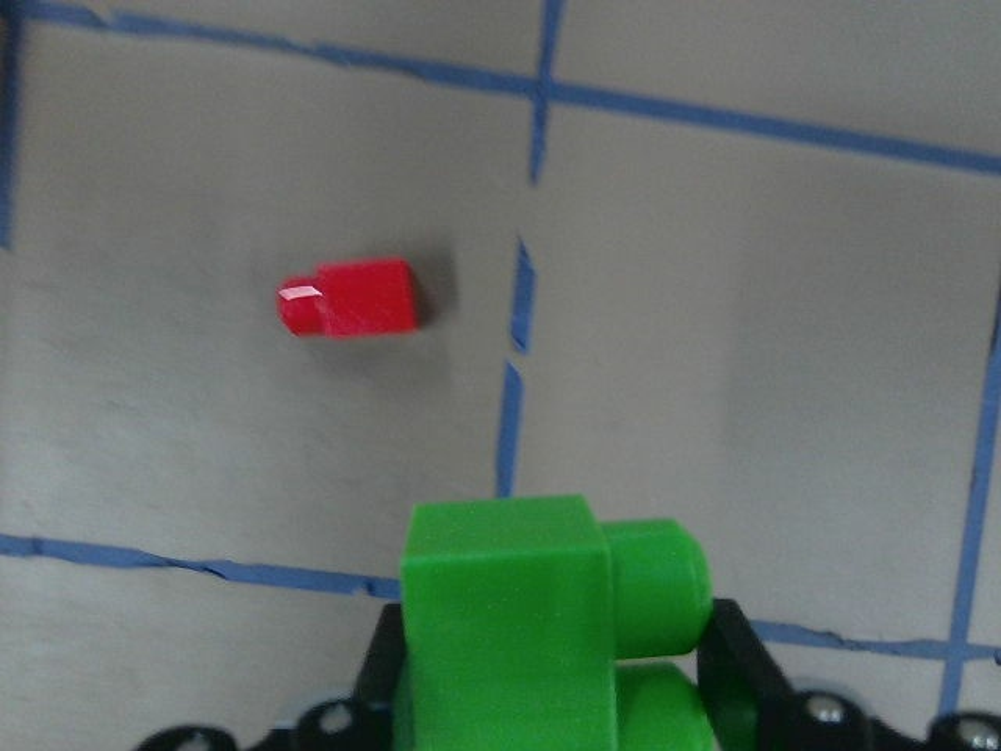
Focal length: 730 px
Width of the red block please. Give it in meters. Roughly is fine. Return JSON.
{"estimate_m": 0.03}
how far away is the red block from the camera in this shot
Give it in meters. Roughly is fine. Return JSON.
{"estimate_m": 0.31}
